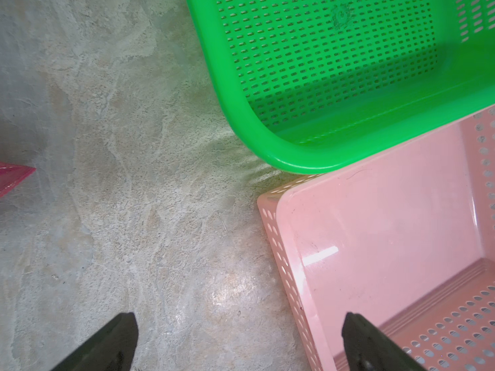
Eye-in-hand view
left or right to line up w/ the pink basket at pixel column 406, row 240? right
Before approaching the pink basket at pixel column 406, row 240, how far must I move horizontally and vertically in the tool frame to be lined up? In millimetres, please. 213 to the right, then 95 down
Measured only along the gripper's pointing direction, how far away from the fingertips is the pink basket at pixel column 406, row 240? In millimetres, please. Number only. 169
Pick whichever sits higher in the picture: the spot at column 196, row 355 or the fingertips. the fingertips
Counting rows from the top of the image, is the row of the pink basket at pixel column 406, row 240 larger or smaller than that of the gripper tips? smaller
